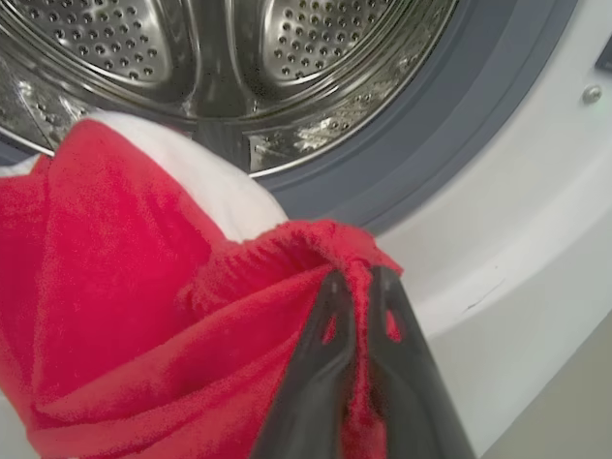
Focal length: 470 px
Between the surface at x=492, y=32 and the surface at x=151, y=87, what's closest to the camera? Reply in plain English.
The closer one is the surface at x=492, y=32.
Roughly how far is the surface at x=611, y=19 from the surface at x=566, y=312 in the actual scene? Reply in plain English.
Roughly 189 mm.
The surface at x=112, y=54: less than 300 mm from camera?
No
